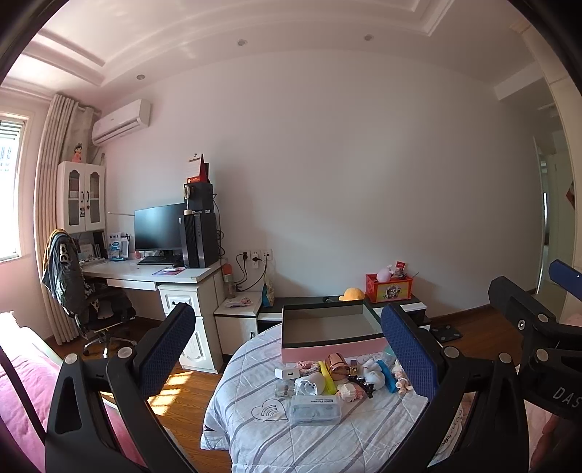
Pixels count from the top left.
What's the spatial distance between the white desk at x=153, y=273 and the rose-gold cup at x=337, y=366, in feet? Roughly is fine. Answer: ~4ft
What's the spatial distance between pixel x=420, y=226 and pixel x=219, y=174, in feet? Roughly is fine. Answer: ~6ft
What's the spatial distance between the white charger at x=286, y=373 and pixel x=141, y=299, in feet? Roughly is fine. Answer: ~7ft
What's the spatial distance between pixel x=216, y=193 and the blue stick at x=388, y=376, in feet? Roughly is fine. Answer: ~6ft
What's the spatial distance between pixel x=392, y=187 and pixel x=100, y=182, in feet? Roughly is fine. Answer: ~9ft
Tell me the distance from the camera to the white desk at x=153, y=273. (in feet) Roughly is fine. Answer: I'd estimate 4ft.
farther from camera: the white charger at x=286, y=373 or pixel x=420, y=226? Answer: Pixel x=420, y=226.
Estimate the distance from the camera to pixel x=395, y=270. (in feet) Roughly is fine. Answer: Approximately 5ft.
